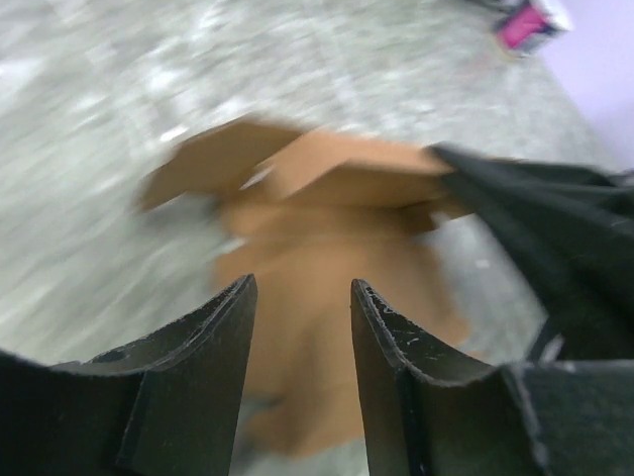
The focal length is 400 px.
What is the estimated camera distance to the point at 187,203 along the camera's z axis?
20.3 centimetres

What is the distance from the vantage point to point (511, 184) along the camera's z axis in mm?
155

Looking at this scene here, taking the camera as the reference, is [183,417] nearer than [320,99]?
Yes

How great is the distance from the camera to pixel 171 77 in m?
0.23

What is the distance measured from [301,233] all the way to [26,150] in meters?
0.14

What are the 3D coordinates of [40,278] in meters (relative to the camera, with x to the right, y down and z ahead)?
(-0.112, 0.016, 0.158)

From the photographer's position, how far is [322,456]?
190 mm

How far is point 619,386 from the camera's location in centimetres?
3.2

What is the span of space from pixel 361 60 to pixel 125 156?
0.728ft

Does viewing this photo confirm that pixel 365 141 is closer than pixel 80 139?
Yes

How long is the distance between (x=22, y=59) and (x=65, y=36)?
26 millimetres

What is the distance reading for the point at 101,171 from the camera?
0.19m

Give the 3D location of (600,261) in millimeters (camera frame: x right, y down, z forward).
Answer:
(92, 8, 127)

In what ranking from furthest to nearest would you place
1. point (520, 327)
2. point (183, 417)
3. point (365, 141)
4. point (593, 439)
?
point (520, 327)
point (365, 141)
point (183, 417)
point (593, 439)

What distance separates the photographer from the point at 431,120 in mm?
356

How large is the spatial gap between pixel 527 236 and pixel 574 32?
1.976 ft

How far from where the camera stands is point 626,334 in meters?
0.12

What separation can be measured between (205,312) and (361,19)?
34.5 centimetres

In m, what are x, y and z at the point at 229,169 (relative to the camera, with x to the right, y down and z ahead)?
(-0.037, -0.029, 0.166)

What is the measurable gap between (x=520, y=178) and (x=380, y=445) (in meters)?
0.13

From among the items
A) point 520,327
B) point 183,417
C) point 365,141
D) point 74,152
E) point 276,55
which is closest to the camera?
point 183,417

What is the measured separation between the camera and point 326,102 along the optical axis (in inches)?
11.42

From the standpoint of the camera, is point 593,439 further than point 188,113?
No
